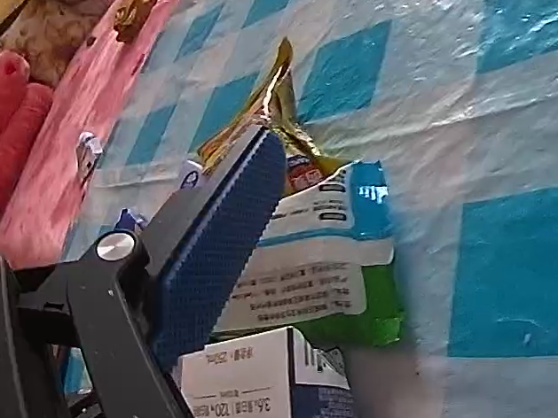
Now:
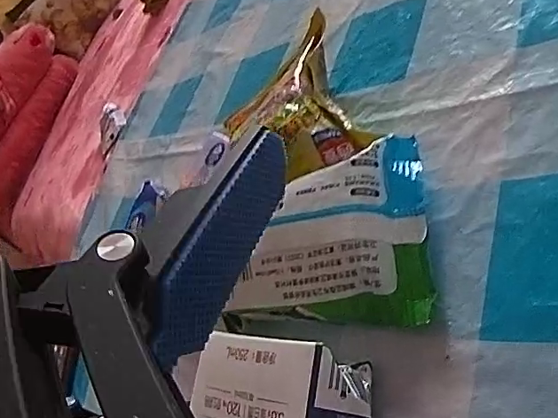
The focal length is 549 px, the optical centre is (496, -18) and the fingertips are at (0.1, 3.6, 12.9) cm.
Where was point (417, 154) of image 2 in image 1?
[383, 179]
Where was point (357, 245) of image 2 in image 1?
[328, 268]
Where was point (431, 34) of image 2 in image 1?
[396, 62]
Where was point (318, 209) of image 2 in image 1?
[290, 233]
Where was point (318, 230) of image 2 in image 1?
[290, 254]
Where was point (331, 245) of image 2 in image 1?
[302, 269]
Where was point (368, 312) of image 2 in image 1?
[340, 331]
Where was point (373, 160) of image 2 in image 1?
[340, 186]
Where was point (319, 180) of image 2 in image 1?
[290, 205]
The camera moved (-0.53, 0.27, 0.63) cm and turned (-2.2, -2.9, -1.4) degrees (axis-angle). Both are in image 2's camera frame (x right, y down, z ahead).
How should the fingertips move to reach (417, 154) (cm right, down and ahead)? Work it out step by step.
In image 1: (383, 179)
Lens distortion: too large to triangulate
Estimated depth ≈ 19.7 cm
Right of the camera ≈ -3.0 cm
Down from the camera ≈ 6.5 cm
Offset = (right, down, depth) − fingertips = (-3.0, 6.5, 19.7) − (0.1, 3.6, 12.9) = (-3.1, 2.9, 6.8) cm
Is that point where the fingertips would close? no
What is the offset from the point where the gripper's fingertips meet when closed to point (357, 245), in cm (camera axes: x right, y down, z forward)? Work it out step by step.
In image 1: (328, 268)
Lens distortion: too large to triangulate
Estimated depth ≈ 16.0 cm
Right of the camera ≈ -4.5 cm
Down from the camera ≈ 8.6 cm
Offset = (right, down, depth) − fingertips = (-4.5, 8.6, 16.0) − (0.1, 3.6, 12.9) = (-4.6, 5.0, 3.1) cm
Is that point where the fingertips would close? no
